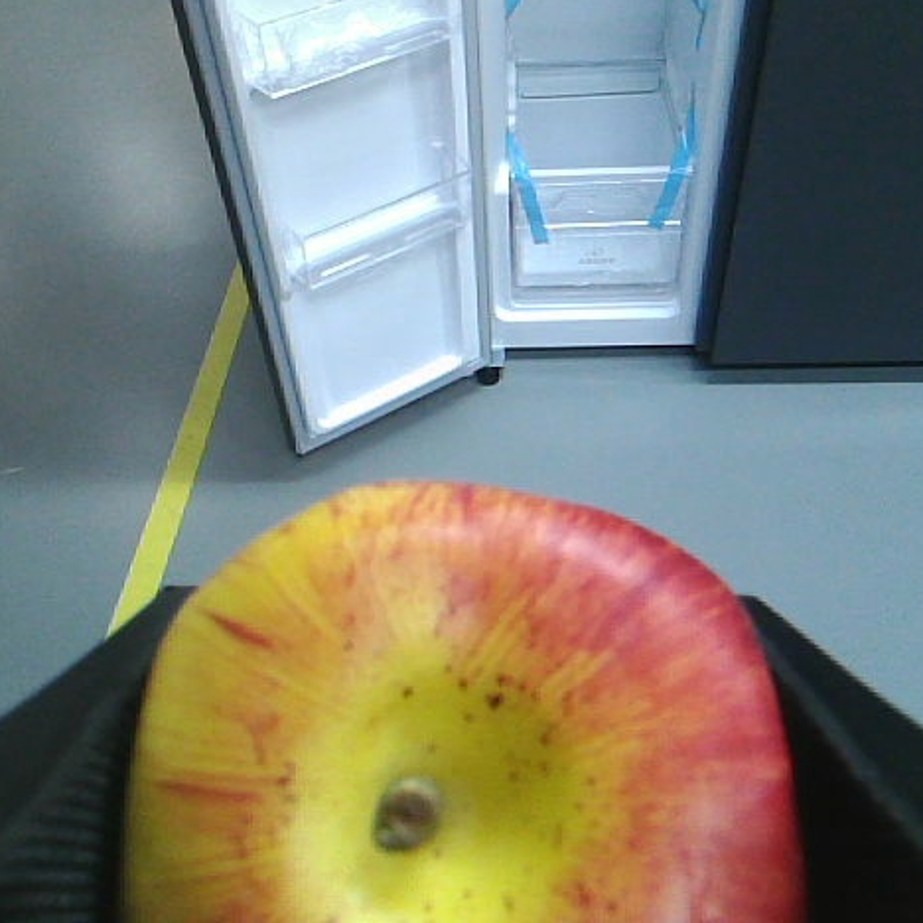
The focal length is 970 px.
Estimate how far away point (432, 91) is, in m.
1.298
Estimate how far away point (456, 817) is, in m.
0.087
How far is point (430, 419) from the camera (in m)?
1.699
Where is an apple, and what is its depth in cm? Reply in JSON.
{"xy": [452, 701], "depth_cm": 8.9}
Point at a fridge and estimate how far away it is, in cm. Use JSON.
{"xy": [470, 164], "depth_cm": 139.8}
